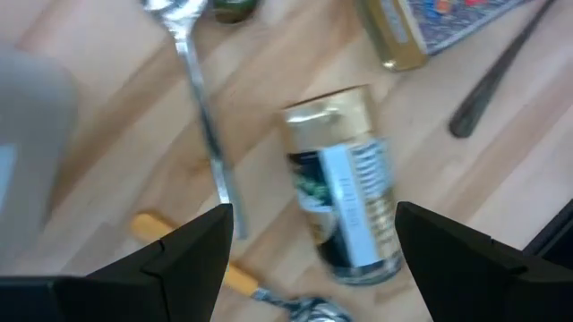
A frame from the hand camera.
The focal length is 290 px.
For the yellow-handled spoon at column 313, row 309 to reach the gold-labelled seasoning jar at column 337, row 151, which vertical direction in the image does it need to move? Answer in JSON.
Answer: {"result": "up"}
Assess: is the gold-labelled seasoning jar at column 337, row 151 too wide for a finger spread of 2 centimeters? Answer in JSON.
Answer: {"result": true}
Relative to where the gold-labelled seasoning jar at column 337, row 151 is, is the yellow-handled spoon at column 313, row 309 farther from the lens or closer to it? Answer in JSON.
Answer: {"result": "farther"}
